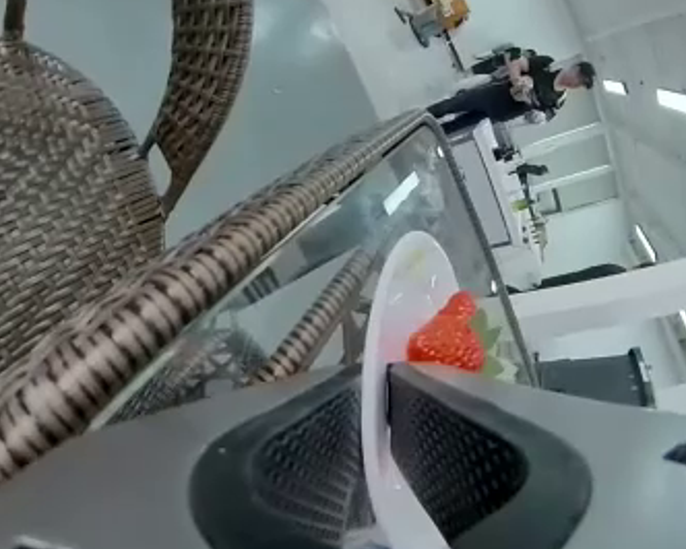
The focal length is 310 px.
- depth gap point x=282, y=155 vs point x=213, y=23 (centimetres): 76
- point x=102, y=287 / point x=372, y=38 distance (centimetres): 284
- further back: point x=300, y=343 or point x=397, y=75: point x=397, y=75
